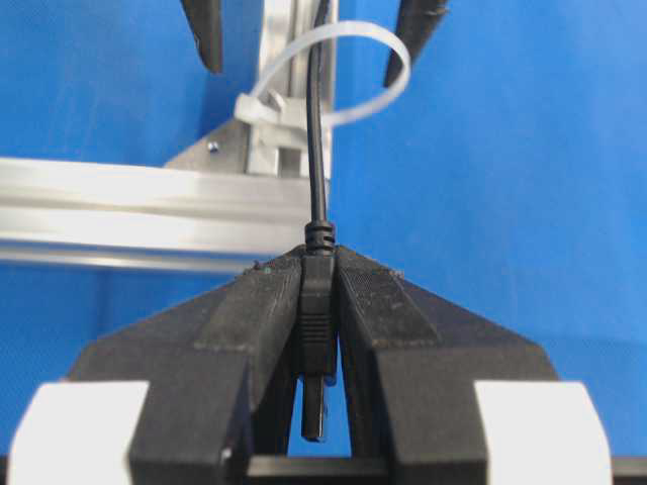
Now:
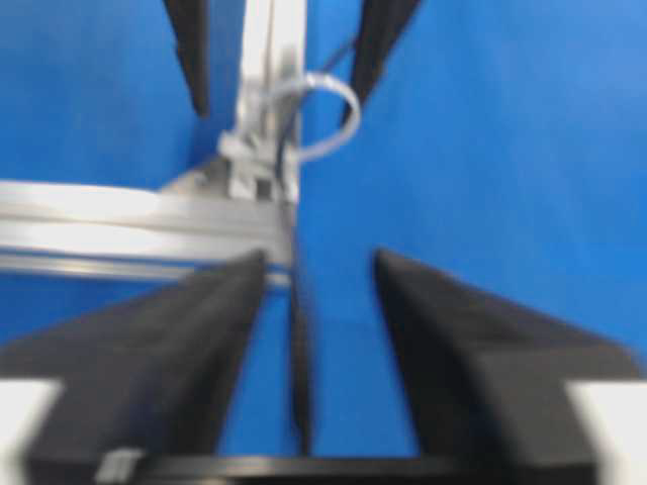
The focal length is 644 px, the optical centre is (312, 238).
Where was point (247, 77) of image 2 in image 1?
[270, 16]
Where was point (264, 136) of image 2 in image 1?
[290, 94]
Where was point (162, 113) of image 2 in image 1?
[171, 66]
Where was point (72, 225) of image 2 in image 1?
[65, 213]
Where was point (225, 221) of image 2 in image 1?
[246, 202]
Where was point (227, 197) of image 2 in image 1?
[246, 173]
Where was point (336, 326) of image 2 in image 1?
hidden
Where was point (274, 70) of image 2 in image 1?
[303, 5]
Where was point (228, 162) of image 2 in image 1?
[247, 127]
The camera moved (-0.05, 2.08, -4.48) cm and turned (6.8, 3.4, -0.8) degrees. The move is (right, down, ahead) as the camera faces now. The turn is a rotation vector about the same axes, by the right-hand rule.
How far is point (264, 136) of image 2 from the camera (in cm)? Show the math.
Same point in image 1: (290, 94)
Lens distortion: small
Corrected for the turn = (290, 94) rotated by (-6.8, -3.4, 0.8) degrees = (254, 172)
Disparity in y = 172 - 136 = 36 px
Pixels from centre = 172 - 238 = -66 px
Depth = (focal length · move down - pixels from centre · move ahead) / disparity = (644 · 2.08 - (-66) · (-4.48)) / 36 = (1339.52 - 295.68) / 36 = 1043.84 / 36 = 29.0 cm
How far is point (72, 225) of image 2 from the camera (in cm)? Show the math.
Same point in image 1: (65, 213)
Lens distortion: small
Corrected for the turn = (65, 213) rotated by (-6.8, -3.4, 0.8) degrees = (19, 286)
Disparity in y = 286 - 225 = 61 px
Pixels from centre = 286 - 238 = 48 px
Depth = (focal length · move down - pixels from centre · move ahead) / disparity = (644 · 2.08 - 48 · (-4.48)) / 61 = (1339.52 - (-215.04)) / 61 = 1554.56 / 61 = 25.5 cm
